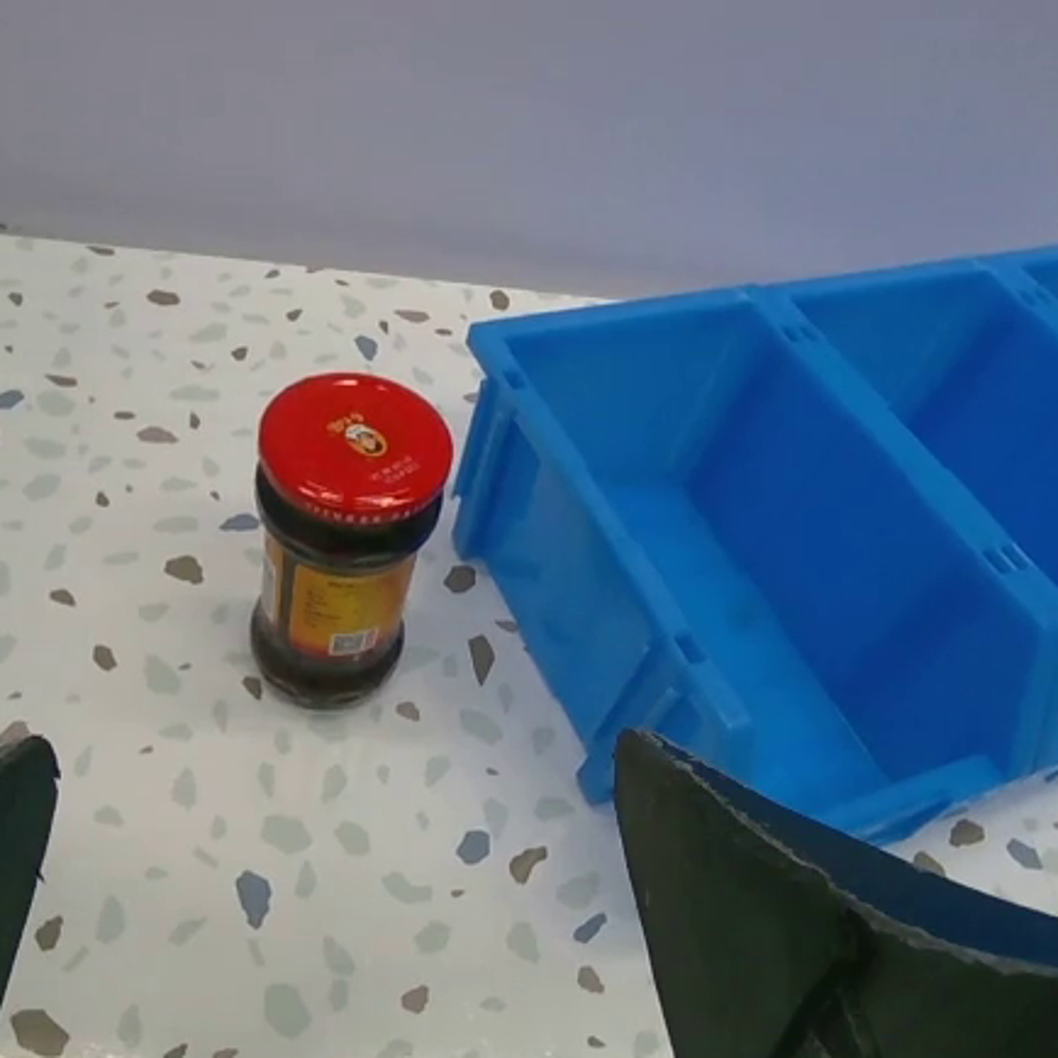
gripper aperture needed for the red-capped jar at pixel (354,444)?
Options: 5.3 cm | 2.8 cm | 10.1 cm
5.3 cm
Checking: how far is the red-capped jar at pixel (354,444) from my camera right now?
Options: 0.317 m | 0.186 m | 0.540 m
0.317 m
